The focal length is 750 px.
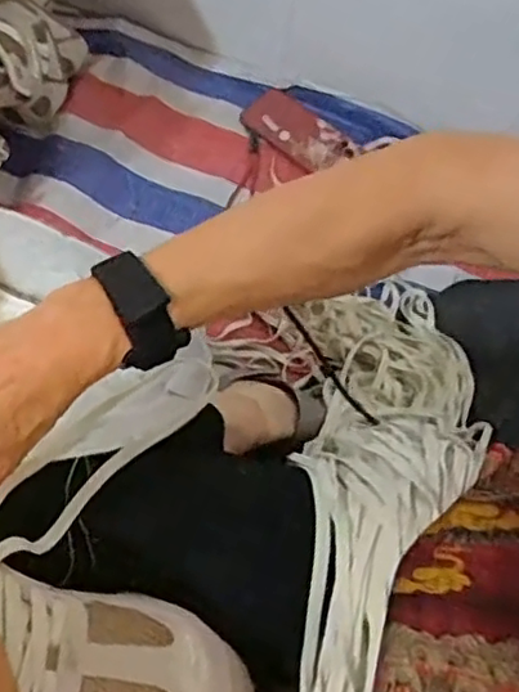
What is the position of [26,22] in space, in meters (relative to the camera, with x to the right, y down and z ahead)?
(-0.254, -0.354, 0.769)

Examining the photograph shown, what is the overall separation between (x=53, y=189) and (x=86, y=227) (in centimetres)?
6.0

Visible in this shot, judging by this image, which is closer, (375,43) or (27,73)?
(27,73)

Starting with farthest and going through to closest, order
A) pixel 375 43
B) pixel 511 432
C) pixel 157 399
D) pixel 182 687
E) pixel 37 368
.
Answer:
pixel 375 43
pixel 511 432
pixel 157 399
pixel 182 687
pixel 37 368

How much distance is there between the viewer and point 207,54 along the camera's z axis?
3.275ft

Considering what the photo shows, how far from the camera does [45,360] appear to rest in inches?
13.62

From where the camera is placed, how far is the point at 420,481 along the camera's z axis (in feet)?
1.467

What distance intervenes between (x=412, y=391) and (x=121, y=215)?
0.400 meters

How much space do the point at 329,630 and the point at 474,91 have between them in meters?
0.778

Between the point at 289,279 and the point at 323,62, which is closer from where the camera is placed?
the point at 289,279

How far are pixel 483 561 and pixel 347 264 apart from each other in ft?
0.480

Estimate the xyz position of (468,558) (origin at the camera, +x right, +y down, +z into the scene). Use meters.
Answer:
(0.093, 0.095, 0.364)

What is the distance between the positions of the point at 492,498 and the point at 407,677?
9.1 cm

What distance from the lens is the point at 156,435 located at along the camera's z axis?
18.49 inches

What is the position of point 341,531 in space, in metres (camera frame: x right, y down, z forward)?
(0.045, 0.102, 0.438)

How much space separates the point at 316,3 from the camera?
0.899 metres

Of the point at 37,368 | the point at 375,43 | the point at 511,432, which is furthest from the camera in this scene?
the point at 375,43

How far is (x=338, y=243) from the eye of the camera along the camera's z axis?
13.90 inches

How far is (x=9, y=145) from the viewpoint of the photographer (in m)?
0.855

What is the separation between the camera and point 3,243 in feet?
1.490

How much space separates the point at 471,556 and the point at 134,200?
65.6cm

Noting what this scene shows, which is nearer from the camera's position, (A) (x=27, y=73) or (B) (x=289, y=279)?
(B) (x=289, y=279)

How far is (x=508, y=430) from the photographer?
0.853 meters
